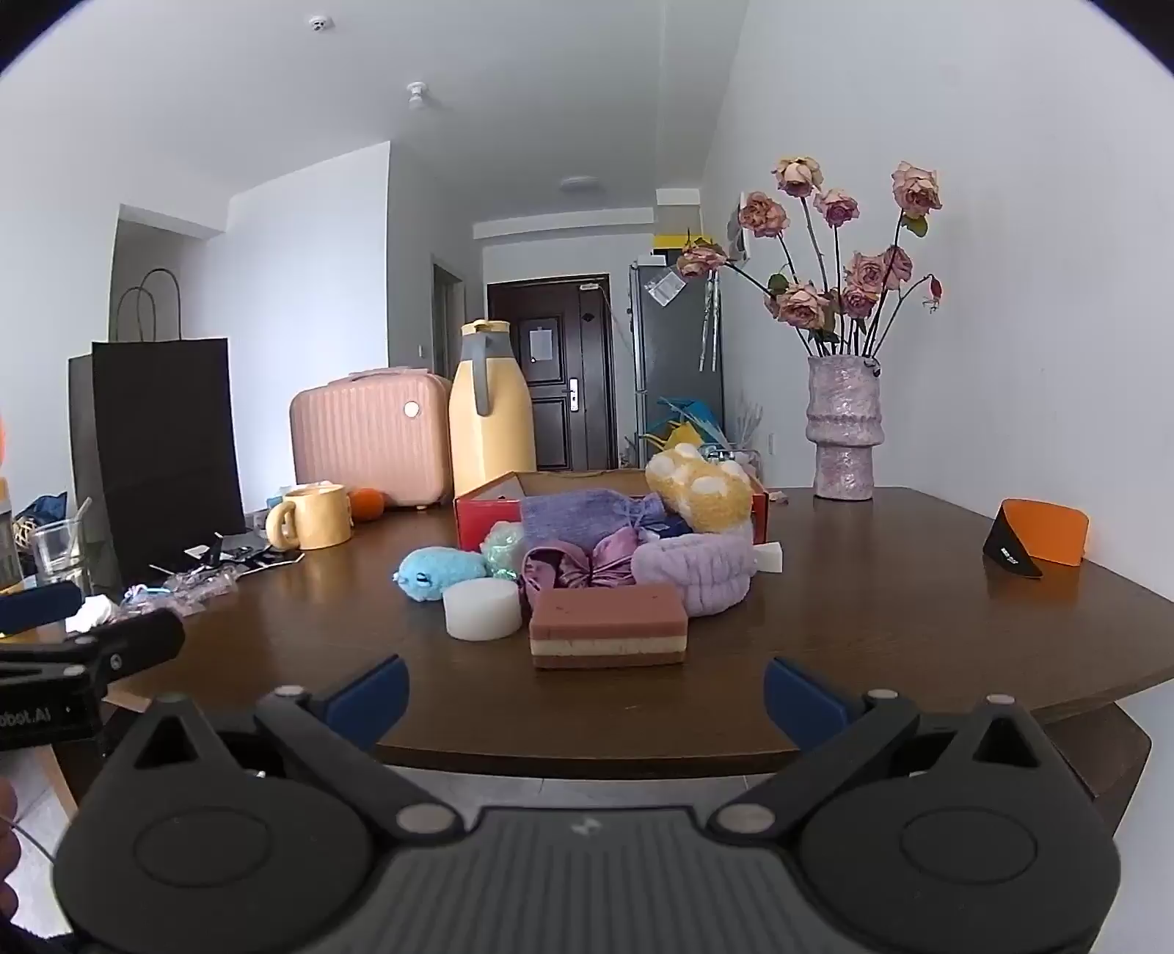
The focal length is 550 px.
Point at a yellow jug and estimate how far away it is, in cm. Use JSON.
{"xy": [492, 423], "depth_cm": 83.6}
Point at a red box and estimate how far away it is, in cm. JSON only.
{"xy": [485, 514], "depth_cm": 57.8}
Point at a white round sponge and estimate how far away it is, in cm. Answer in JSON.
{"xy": [483, 611], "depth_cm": 39.1}
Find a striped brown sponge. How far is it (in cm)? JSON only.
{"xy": [610, 635], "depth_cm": 33.7}
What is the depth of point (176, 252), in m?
2.85
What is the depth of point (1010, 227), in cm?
51.1
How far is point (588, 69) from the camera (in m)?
2.07
